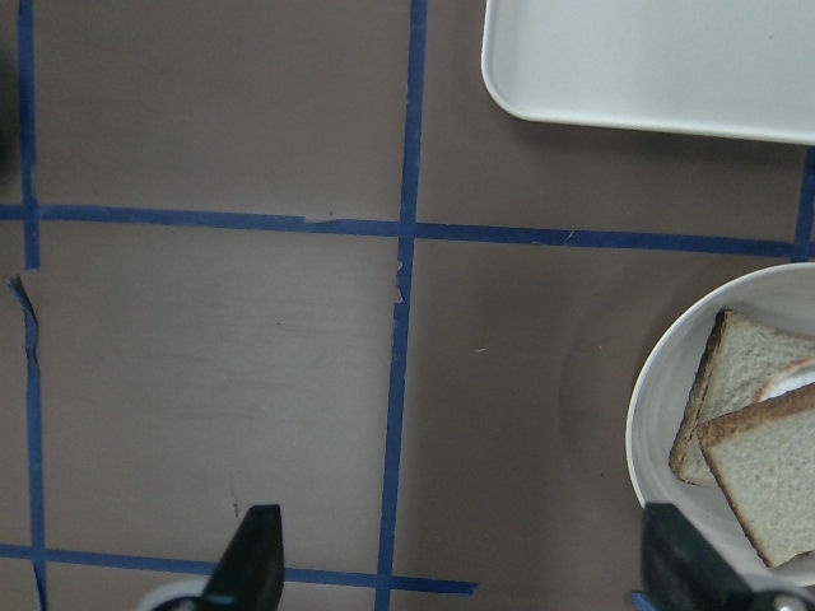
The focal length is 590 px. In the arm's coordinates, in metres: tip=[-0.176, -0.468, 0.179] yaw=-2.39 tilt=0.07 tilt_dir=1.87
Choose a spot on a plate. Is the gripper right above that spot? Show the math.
Plate: pixel (777, 295)
Going straight down, the gripper lands at: (442, 352)
Offset right in the picture: about 0.188 m
Offset up in the picture: about 0.034 m
Picture right, in the arm's axes = (cos(yaw), sin(yaw)) = (cos(-2.39), sin(-2.39)) = (-0.731, -0.683)
Picture up, in the arm's axes = (-sin(yaw), cos(yaw)) = (0.683, -0.731)
Move = offset right * picture right + offset up * picture up = 0.188 * (-0.731, -0.683) + 0.034 * (0.683, -0.731) = (-0.114, -0.153) m
Goal = tip + move = (-0.176, -0.468) + (-0.114, -0.153) = (-0.290, -0.621) m
Distance to move = sqrt((-0.114)^2 + (-0.153)^2) = 0.191 m
Lined up (within 0.02 m)? 0.191 >= 0.02, so no
